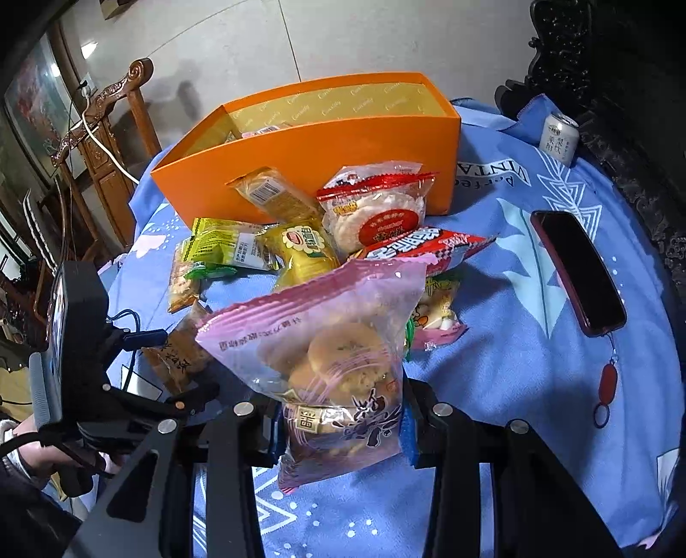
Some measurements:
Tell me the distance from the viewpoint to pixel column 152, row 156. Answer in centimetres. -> 40.8 centimetres.
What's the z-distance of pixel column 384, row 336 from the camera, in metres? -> That's 0.081 metres.
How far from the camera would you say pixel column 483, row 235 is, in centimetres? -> The depth is 23.9 centimetres.
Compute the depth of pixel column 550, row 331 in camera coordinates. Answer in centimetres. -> Depth: 17.6 centimetres.
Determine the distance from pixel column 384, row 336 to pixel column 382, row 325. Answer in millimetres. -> It's about 4 millimetres.
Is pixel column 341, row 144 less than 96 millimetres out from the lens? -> No
